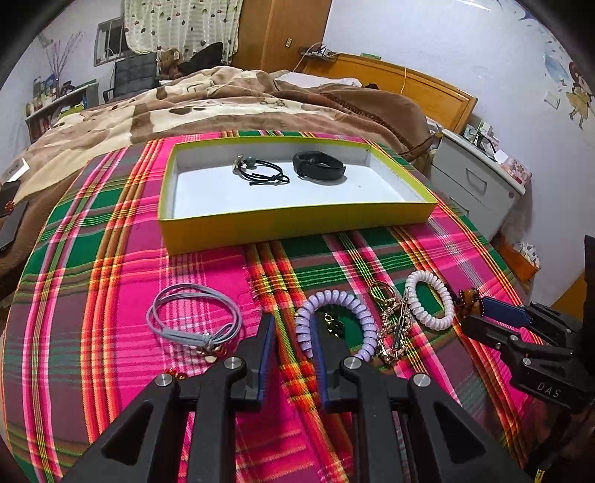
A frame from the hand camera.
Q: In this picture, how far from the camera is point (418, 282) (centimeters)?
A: 17.8
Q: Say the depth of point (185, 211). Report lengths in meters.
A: 0.186
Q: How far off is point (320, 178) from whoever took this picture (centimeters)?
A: 25.0
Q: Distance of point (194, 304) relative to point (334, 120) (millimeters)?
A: 886
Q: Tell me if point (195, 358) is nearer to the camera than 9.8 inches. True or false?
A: true
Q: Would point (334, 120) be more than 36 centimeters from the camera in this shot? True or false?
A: true
